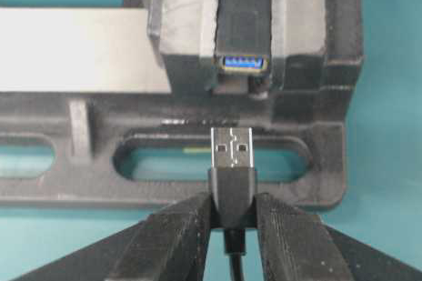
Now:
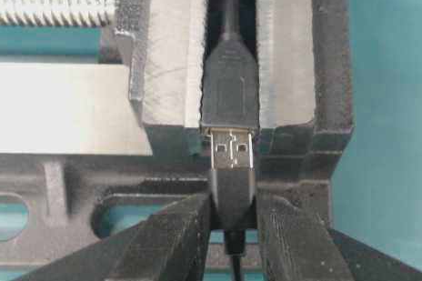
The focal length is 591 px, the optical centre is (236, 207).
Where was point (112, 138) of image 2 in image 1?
[132, 77]
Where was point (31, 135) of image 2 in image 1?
[56, 74]
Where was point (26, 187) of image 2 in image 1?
[53, 129]
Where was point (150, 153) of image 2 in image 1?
[169, 90]
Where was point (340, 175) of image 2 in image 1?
[355, 120]
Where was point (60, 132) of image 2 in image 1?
[83, 72]
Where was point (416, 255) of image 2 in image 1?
out of view
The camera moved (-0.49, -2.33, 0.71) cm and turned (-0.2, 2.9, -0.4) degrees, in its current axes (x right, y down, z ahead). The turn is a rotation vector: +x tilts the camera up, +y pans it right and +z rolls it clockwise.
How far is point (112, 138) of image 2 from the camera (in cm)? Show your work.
Match in image 1: (132, 77)
Lens distortion: small
Without the rotation = (132, 77) rotated by (0.2, -2.9, 0.4) degrees = (102, 73)
Disparity in y = 73 − 138 = -65 px
Pixels from centre = 73 − 207 = -134 px
Depth = (focal length × move down − pixels from centre × move ahead) / disparity = (591 × (-2.33) − (-134) × 0.71) / (-65) = (-1377.03 − (-95.14)) / (-65) = -1281.89 / (-65) = 19.7 cm
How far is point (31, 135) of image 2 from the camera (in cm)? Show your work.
Match in image 1: (56, 74)
Lens distortion: small
Without the rotation = (56, 74) rotated by (0.2, -2.9, 0.4) degrees = (24, 68)
Disparity in y = 68 − 135 = -67 px
Pixels from centre = 68 − 207 = -139 px
Depth = (focal length × move down − pixels from centre × move ahead) / disparity = (591 × (-2.33) − (-139) × 0.71) / (-67) = (-1377.03 − (-98.69)) / (-67) = -1278.34 / (-67) = 19.1 cm
